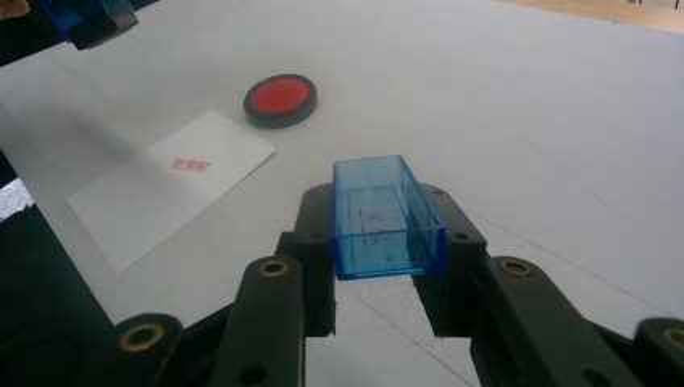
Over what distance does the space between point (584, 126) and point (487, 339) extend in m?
0.265

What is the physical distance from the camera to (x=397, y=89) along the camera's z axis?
0.329m

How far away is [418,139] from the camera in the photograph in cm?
28.3

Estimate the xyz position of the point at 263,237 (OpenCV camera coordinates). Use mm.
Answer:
(-53, 31, 241)

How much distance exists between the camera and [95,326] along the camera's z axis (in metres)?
0.215

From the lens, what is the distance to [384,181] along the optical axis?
0.434ft

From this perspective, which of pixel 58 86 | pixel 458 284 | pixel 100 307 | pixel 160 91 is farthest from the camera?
pixel 58 86

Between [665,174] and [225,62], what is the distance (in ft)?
1.361

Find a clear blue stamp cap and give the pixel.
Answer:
(386,218)

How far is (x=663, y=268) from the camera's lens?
0.192 m

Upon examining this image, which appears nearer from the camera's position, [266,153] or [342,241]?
[342,241]

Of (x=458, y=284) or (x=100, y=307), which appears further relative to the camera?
(x=100, y=307)

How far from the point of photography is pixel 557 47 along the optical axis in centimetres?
33.9

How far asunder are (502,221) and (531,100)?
13.3cm

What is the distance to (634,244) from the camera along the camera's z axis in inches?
7.98

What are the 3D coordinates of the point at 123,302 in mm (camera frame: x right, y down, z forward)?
(-139, 70, 222)

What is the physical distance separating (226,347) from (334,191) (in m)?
0.068

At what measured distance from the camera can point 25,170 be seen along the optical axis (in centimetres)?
32.3
